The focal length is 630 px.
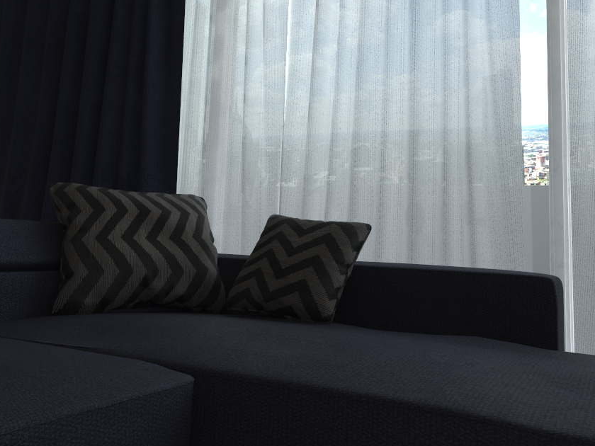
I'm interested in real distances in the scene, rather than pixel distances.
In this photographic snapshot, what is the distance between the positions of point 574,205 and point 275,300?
1194mm

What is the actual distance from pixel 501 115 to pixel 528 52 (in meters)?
0.33

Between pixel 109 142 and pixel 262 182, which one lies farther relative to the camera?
pixel 109 142

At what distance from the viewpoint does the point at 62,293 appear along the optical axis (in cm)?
198

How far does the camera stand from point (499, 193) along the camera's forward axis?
2523mm

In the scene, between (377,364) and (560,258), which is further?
(560,258)

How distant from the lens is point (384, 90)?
276cm

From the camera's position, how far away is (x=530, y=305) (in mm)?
1833

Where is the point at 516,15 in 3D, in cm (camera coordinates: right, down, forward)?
(91, -85, 250)

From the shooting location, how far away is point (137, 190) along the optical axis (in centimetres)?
342

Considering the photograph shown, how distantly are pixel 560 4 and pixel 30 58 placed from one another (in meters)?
3.04

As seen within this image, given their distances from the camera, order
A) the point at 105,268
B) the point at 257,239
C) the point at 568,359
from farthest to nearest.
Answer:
the point at 257,239 → the point at 105,268 → the point at 568,359

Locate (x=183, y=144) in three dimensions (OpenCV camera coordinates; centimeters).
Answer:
(-60, -42, 330)

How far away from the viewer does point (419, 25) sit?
267 centimetres

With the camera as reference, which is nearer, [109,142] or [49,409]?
[49,409]

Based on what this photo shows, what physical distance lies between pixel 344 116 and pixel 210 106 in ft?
2.42

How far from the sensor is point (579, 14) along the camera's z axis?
2333 millimetres

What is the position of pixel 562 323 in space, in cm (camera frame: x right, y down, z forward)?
(78, 29, 187)

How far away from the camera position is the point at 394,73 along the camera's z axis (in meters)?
2.77

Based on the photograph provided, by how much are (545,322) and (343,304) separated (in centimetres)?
63

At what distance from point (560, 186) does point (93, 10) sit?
8.84 ft

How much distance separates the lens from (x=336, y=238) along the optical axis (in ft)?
6.75

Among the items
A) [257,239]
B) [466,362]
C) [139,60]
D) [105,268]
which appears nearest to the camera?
[466,362]
